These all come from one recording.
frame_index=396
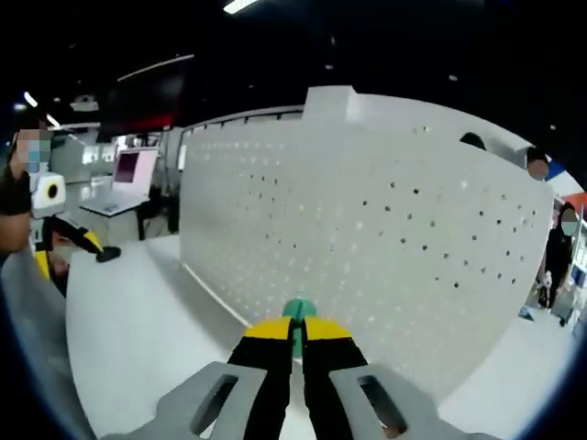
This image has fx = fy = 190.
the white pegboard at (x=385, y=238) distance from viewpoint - 19.2 centimetres.
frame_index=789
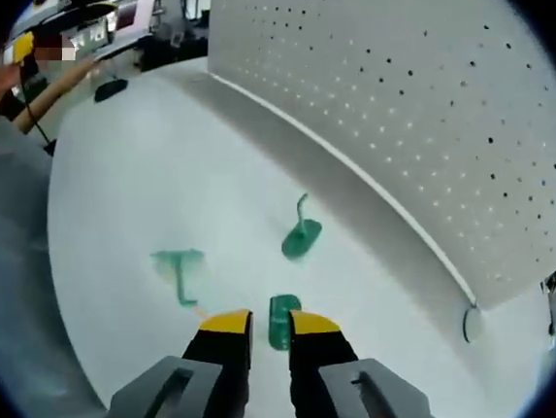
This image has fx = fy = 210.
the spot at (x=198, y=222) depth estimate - 18.0 centimetres.
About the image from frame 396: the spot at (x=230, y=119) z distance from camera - 441.8 centimetres.
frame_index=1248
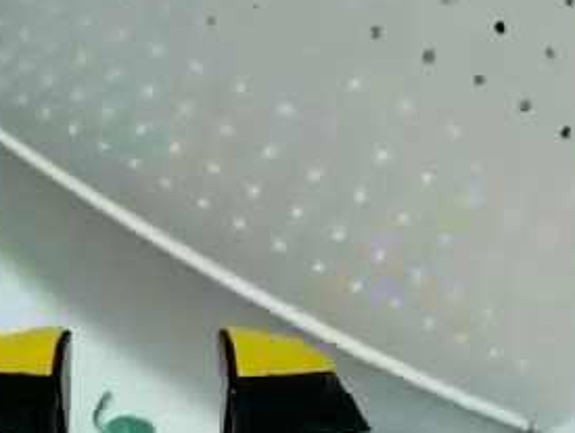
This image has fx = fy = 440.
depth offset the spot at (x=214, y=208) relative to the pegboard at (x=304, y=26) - 6.9 centimetres.
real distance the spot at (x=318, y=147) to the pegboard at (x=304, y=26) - 5.9 centimetres.
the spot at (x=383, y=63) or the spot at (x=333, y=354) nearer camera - The spot at (x=383, y=63).
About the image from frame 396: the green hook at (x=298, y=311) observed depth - 12.7 centimetres.
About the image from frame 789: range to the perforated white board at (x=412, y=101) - 15.6 centimetres.
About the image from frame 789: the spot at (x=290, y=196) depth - 21.6 centimetres.
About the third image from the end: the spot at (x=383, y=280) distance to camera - 19.6 centimetres.
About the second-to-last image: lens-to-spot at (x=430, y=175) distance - 18.0 centimetres.
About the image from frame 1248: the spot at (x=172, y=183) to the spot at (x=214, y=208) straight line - 3.0 centimetres.
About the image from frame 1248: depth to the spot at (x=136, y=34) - 21.2 centimetres.
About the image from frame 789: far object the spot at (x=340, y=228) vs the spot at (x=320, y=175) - The spot at (x=320, y=175).
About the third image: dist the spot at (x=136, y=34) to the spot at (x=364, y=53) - 12.2 centimetres.
